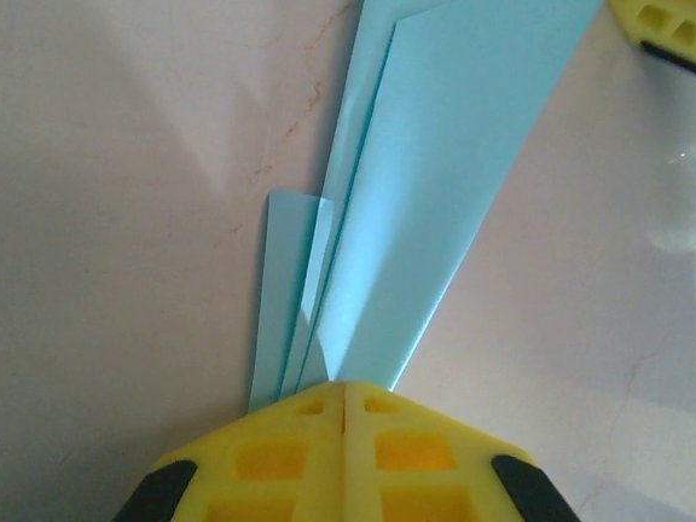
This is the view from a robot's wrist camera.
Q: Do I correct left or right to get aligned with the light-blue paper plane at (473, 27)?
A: right
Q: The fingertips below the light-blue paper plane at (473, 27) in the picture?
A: yes
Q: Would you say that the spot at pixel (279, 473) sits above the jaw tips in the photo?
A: no
